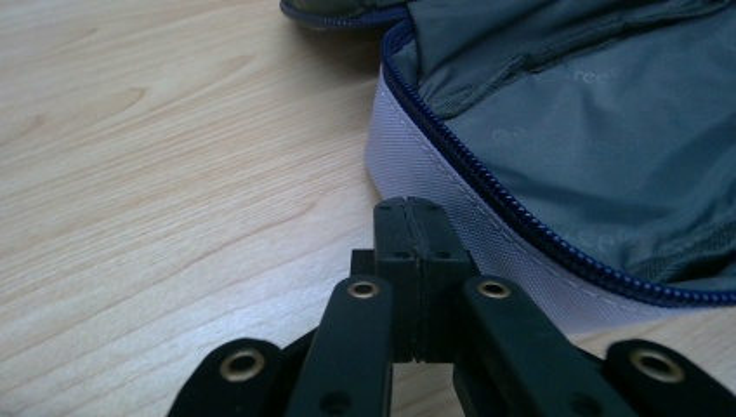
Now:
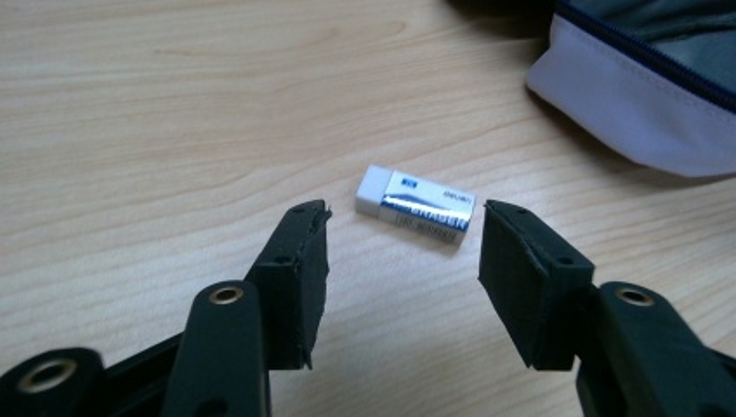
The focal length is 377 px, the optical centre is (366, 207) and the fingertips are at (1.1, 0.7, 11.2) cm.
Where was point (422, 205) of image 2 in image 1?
out of view
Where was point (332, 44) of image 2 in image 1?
[25, 142]
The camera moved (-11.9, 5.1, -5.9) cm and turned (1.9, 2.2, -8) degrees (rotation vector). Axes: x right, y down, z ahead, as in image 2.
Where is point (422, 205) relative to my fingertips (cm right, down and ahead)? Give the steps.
In image 1: out of view, so can't triangulate
Estimated depth ~ 13.8 cm
Right of the camera = (x - centre x) * depth / focal length = (422 - 366) * 13.8 / 377 = 2.0 cm
Down from the camera = (y - centre y) * depth / focal length = (205 - 207) * 13.8 / 377 = -0.1 cm
From the fingertips = (right, down, depth) - fingertips = (2.0, -0.1, 13.8) - (1.1, 0.7, 11.2) = (0.9, -0.8, 2.6) cm
Would the fingertips close on that exact spot? no
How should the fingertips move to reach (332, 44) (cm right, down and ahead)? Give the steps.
In image 1: (25, 142)
Lens distortion: small
With the camera's turn undone = (25, 142) rotated by (-1.9, -2.2, 8) degrees = (13, 104)
Shift in x = 13 - 332 = -319 px
Pixels from centre = 13 - 366 = -353 px
Depth = (focal length * move right - pixels from centre * move ahead) / shift = (377 * (-11.9) - (-353) * (-5.9)) / (-319) = (-4486.3 - 2082.7) / (-319) = -6569 / (-319) = 20.6 cm
Right of the camera = (x - centre x) * depth / focal length = (332 - 366) * 20.6 / 377 = -1.9 cm
Down from the camera = (y - centre y) * depth / focal length = (44 - 207) * 20.6 / 377 = -8.9 cm
From the fingertips = (right, down, depth) - fingertips = (-1.9, -8.9, 20.6) - (1.1, 0.7, 11.2) = (-3.0, -9.6, 9.4) cm
Would the fingertips close on that exact spot? no
